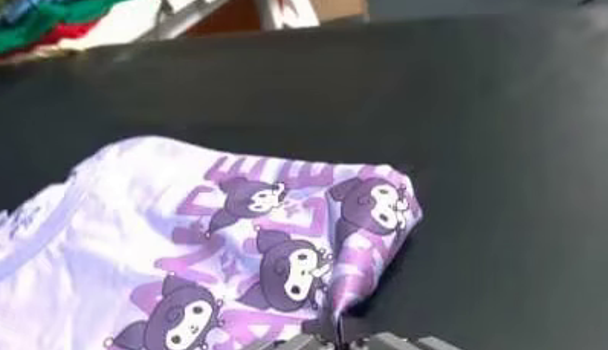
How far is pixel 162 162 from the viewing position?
331 mm

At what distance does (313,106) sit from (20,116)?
390 mm

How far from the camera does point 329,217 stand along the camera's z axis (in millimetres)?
256

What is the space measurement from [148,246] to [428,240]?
153mm

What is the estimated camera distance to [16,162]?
1.644 feet

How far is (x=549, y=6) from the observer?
2419mm

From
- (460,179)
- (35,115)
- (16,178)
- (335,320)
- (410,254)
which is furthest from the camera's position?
(35,115)

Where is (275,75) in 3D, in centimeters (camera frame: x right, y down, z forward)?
(-2.8, -9.6, 50.1)

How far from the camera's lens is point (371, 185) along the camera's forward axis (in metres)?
0.257

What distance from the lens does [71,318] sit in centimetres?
24.7

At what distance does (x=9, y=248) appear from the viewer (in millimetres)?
299

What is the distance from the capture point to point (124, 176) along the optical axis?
32.3 centimetres

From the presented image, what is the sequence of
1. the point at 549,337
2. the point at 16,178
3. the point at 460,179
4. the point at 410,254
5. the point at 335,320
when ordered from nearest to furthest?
the point at 549,337 → the point at 335,320 → the point at 410,254 → the point at 460,179 → the point at 16,178

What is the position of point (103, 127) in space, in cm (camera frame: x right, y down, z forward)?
(-20.3, -4.7, 51.3)

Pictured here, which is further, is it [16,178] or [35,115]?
[35,115]

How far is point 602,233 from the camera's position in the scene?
0.242 metres

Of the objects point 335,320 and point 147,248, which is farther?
point 147,248

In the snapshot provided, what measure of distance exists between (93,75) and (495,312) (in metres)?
0.591

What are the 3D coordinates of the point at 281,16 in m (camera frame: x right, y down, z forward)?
(-0.053, -0.382, 1.242)

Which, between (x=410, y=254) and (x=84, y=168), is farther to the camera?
(x=84, y=168)

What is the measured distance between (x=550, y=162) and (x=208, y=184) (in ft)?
0.671

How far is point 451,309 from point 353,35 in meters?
0.362

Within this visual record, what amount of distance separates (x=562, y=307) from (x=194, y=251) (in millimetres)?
182
